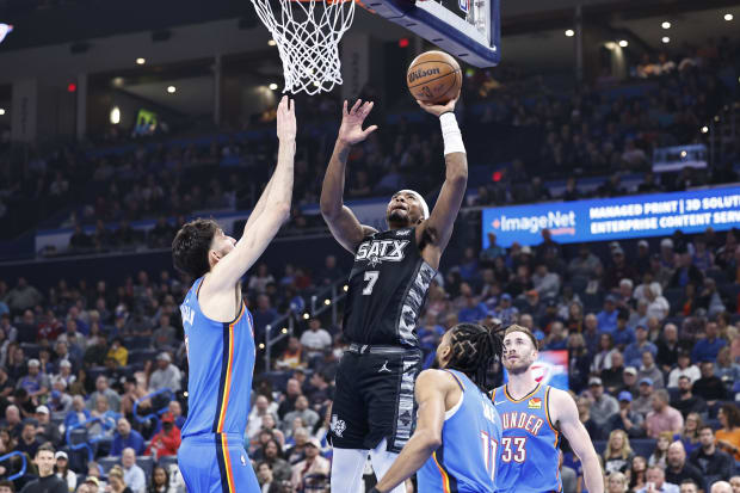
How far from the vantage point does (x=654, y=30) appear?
99.3ft

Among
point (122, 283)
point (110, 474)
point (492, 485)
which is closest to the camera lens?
point (492, 485)

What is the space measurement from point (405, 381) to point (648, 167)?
53.0 ft

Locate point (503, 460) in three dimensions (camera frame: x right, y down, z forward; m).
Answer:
(0.84, 1.35, 6.87)

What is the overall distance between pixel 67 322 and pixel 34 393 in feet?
9.87

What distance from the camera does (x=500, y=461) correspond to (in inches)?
270

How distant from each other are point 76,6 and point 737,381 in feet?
71.3

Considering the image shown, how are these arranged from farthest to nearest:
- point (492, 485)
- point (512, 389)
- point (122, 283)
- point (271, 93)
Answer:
point (271, 93)
point (122, 283)
point (512, 389)
point (492, 485)

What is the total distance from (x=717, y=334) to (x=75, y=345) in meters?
11.8

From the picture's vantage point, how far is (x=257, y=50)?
32.8 meters

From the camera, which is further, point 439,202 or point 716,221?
point 716,221

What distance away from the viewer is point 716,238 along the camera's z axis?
59.1 ft

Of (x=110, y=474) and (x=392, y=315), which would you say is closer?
(x=392, y=315)

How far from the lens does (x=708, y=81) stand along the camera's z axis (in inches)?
894

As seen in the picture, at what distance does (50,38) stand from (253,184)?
8.51m

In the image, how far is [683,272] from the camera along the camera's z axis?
16938 millimetres

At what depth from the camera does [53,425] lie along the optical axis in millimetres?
16172

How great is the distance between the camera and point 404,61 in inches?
1168

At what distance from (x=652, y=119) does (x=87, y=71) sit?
18.7 meters

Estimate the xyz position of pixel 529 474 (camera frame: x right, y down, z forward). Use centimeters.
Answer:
(100, 144, 682)

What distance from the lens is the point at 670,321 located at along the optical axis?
1559 cm

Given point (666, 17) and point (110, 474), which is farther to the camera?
point (666, 17)

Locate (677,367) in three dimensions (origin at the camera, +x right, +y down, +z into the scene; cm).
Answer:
(402, 158, 1418)
